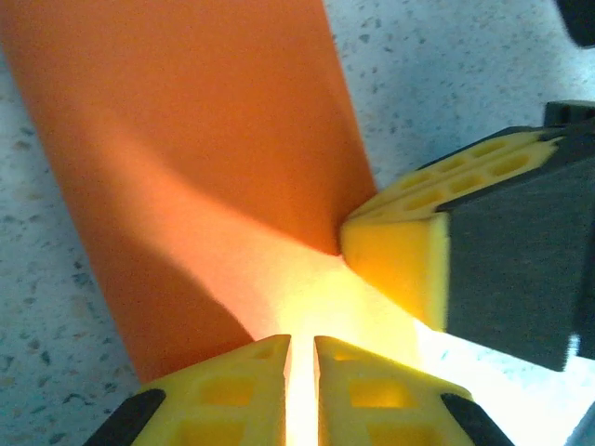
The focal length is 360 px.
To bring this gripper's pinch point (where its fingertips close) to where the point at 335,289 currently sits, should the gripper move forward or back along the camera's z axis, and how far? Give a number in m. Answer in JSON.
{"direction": "forward", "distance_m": 0.030}

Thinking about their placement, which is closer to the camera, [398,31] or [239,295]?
[239,295]

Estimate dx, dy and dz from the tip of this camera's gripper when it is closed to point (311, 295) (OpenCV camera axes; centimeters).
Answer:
(0.3, -1.1, 2.5)

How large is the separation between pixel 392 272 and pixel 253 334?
1.75 inches

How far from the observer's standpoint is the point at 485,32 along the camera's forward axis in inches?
6.79

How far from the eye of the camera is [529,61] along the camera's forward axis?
0.19m

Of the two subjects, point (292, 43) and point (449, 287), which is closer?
point (449, 287)

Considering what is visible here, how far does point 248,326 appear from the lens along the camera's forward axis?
0.11 metres

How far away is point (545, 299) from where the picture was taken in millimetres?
88

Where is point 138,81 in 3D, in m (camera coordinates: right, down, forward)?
(-0.040, -0.036, 0.091)

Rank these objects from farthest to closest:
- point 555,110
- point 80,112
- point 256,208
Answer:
point 555,110, point 256,208, point 80,112

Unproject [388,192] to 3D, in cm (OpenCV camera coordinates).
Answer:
(3.1, -1.0, 12.2)

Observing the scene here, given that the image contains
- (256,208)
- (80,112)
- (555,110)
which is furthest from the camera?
(555,110)

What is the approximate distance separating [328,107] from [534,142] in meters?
0.06

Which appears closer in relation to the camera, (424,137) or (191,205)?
(191,205)

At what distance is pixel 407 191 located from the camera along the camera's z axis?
4.50 inches

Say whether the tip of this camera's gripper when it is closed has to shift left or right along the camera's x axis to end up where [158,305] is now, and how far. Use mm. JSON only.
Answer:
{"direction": "left", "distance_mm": 37}

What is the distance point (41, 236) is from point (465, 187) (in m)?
0.11

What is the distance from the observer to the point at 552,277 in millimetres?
86

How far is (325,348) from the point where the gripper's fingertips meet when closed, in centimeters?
1.5

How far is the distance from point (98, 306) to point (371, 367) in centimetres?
6.5

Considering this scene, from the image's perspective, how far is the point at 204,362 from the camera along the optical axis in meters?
0.07

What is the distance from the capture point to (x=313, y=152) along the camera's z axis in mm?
119

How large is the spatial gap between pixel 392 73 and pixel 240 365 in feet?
0.39

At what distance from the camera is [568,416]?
20.9 cm

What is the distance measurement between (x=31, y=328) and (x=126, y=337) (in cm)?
2.0

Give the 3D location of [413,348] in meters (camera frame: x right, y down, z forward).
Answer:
(0.046, 0.050, 0.142)
